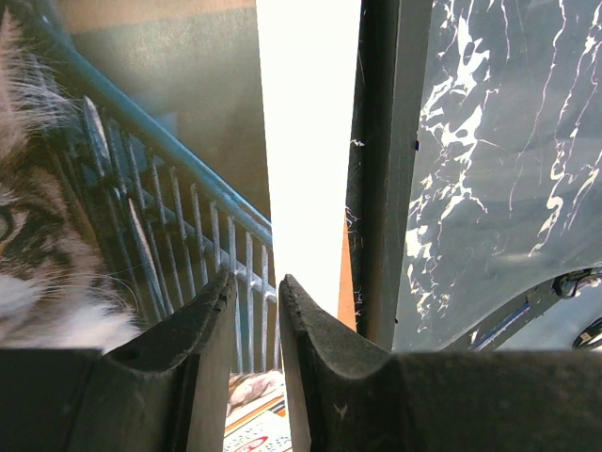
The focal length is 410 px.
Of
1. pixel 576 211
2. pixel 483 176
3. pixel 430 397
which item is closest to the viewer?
pixel 430 397

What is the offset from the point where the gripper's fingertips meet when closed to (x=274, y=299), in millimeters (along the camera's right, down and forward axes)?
(4, 16, 48)

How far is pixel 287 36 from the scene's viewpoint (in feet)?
0.41

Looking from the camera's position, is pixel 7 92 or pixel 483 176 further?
pixel 483 176

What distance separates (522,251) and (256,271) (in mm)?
282

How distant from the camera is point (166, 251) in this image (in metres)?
0.14

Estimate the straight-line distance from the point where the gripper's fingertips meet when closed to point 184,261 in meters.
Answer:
0.03

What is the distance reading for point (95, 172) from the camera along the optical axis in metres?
0.11

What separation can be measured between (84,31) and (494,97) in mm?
191

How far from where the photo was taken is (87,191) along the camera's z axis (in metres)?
0.11

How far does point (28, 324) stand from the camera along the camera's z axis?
0.13 metres

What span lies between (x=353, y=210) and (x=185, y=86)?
0.11 m

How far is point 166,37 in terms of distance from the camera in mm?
104

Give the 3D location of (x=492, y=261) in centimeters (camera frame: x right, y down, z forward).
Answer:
(15.1, 2.8, 33.8)

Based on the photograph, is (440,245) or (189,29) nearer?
(189,29)

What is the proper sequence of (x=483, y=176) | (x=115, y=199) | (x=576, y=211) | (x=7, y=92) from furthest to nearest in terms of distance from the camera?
(x=576, y=211) → (x=483, y=176) → (x=115, y=199) → (x=7, y=92)

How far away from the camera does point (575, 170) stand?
0.33 metres

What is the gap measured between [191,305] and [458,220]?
206 mm

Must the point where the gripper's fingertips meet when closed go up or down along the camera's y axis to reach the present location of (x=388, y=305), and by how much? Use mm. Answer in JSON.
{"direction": "down", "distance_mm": 29}

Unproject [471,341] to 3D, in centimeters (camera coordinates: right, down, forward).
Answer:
(17.8, 12.1, 44.2)

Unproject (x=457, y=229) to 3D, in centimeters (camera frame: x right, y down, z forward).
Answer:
(10.0, 0.2, 27.1)

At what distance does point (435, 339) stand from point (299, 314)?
0.985 feet

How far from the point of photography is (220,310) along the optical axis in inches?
4.16

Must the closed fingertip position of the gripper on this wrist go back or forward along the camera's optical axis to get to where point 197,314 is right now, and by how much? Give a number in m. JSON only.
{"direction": "back", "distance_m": 0.051}

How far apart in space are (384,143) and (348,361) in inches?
4.79

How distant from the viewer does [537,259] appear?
40.2 cm

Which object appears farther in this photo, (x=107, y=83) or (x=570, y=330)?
(x=570, y=330)
